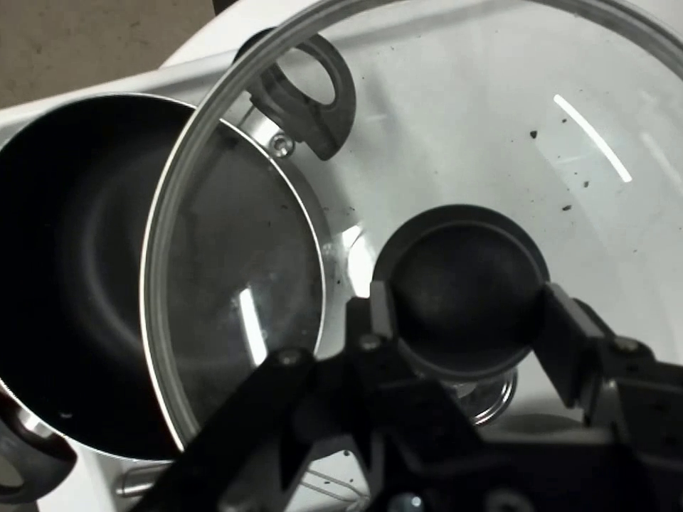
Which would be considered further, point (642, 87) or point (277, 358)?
point (642, 87)

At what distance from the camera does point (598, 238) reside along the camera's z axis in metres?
0.40

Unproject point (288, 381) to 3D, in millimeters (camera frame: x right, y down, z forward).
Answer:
(-11, 26, 110)

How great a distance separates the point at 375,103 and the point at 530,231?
15.9 cm

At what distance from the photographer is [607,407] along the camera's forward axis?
4.22 inches

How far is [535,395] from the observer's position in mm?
435

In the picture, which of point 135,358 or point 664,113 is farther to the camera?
point 135,358

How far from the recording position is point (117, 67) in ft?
3.80

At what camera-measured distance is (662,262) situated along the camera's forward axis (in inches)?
15.81

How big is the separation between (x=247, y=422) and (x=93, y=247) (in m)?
0.40

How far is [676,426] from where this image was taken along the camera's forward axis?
89 mm

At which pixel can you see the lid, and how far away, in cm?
[655,235], 39.8 cm

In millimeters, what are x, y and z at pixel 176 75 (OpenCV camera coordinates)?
(-123, -135, 397)

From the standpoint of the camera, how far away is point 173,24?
44.28 inches

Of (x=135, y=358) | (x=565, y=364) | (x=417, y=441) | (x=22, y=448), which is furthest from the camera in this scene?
(x=135, y=358)

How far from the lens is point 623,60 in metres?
0.38

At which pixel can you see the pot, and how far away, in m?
(65,284), 0.438 m

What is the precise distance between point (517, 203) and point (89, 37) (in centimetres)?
109.4

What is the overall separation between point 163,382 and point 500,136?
303 mm
